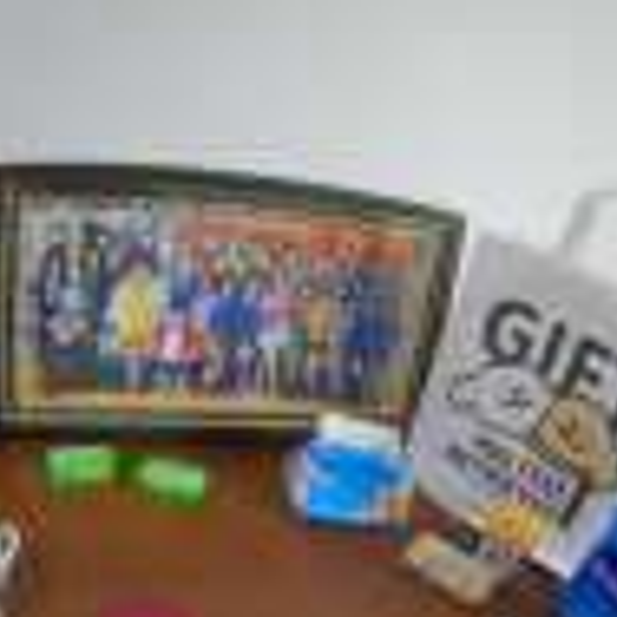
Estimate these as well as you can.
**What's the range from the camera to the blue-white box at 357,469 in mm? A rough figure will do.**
639 millimetres

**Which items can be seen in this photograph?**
A framed group picture, a printed bag, a blue tissue pack, green packets and several other small items are visible on a brown surface.

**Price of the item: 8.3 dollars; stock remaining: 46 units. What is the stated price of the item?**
8.3 dollars

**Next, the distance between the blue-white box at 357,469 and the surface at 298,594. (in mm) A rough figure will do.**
166 millimetres

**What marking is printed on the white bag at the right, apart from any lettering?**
Cartoon animal faces

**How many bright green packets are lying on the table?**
Two packets

